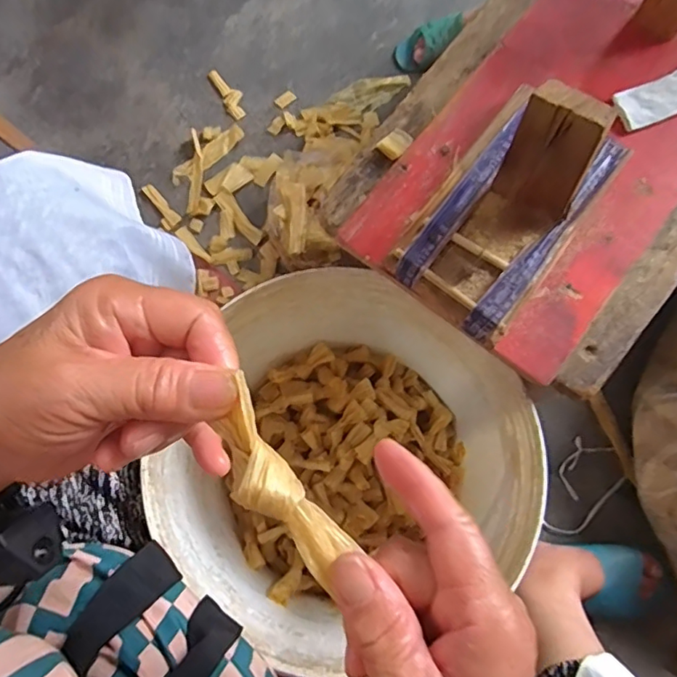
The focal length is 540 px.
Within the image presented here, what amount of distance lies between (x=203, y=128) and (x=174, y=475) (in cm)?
65.1

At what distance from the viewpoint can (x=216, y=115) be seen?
0.911m

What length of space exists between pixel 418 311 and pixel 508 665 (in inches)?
13.03

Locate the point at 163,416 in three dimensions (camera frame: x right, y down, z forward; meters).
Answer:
(-0.065, 0.029, 0.200)

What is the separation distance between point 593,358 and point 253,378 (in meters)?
0.364

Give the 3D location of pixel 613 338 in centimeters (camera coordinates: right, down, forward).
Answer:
(17.9, 0.0, 35.4)

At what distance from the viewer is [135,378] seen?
0.195 meters

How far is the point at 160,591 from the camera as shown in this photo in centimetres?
32.5

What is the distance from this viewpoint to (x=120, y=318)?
0.670 feet

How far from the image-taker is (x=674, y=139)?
37.6 centimetres

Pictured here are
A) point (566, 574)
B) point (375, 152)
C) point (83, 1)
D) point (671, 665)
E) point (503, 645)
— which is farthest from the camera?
point (83, 1)

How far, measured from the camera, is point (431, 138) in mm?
383

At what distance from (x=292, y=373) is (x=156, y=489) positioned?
224 mm

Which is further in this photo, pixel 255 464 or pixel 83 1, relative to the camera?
pixel 83 1

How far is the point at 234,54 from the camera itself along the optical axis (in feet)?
3.107

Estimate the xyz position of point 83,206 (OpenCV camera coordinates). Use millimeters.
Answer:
(-203, -105, 432)

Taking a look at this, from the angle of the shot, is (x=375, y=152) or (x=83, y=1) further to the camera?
(x=83, y=1)

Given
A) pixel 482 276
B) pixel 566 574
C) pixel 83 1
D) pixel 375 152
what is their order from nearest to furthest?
pixel 482 276 → pixel 375 152 → pixel 566 574 → pixel 83 1

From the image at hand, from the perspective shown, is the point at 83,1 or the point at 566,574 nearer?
the point at 566,574

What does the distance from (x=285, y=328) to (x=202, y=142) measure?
505mm

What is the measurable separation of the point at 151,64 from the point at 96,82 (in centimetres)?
9.9

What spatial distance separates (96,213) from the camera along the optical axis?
444 millimetres

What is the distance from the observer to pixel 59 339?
0.197 m
